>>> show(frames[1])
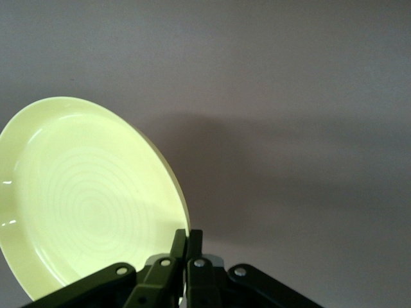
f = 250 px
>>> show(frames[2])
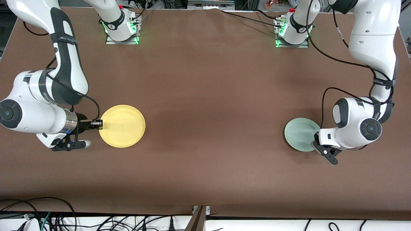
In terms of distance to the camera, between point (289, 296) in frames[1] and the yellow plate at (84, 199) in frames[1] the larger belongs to the yellow plate at (84, 199) in frames[1].
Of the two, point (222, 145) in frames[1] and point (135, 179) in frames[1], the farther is point (222, 145) in frames[1].
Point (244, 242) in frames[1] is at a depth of thirty-nine centimetres.
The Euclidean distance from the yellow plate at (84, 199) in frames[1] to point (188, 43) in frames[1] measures twenty-three centimetres.
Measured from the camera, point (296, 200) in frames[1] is thirty-six centimetres away.
